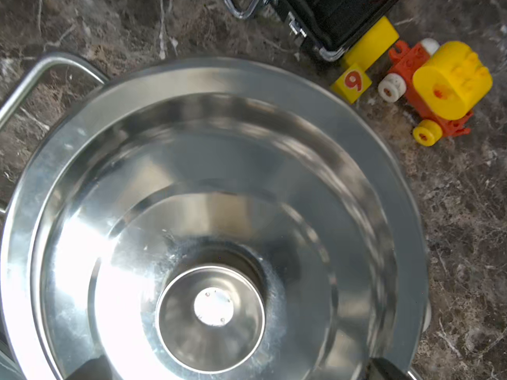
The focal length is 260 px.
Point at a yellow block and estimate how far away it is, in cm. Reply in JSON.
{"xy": [451, 80], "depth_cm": 24.3}
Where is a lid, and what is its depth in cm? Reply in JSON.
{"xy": [212, 250], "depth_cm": 14.2}
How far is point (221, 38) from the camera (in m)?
0.294
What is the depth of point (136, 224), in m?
0.148
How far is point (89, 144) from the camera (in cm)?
14.5
